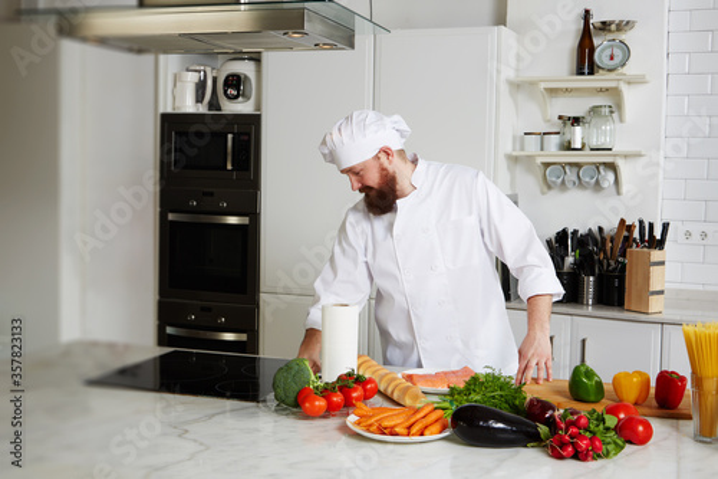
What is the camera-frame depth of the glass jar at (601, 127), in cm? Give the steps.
Edge pixels: (602, 104), (601, 150)
Physical size parallel to the image plane ≈ 22.5 cm
Apparent size = √((602 − 601)² + (150 − 104)²) = 46 px
Focal length ≈ 770 px
Depth = focal length × physical size / apparent size = 770 × 22.5 / 46 = 376.6 cm
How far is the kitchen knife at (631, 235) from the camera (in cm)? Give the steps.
Edge pixels: (632, 222), (628, 248)
Physical size parallel to the image plane ≈ 12.4 cm
Apparent size = √((632 − 628)² + (248 − 222)²) = 26 px
Depth = focal length × physical size / apparent size = 770 × 12.4 / 26 = 367.2 cm
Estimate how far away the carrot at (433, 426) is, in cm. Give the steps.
Edge pixels: (422, 435), (448, 420)
Physical size parallel to the image plane ≈ 6.5 cm
Apparent size = √((448 − 422)² + (435 − 420)²) = 30 px
Depth = focal length × physical size / apparent size = 770 × 6.5 / 30 = 166.8 cm
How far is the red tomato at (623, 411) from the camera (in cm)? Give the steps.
Edge pixels: (606, 414), (635, 407)
Physical size parallel to the image plane ≈ 6.8 cm
Apparent size = √((635 − 606)² + (414 − 407)²) = 30 px
Depth = focal length × physical size / apparent size = 770 × 6.8 / 30 = 174.5 cm
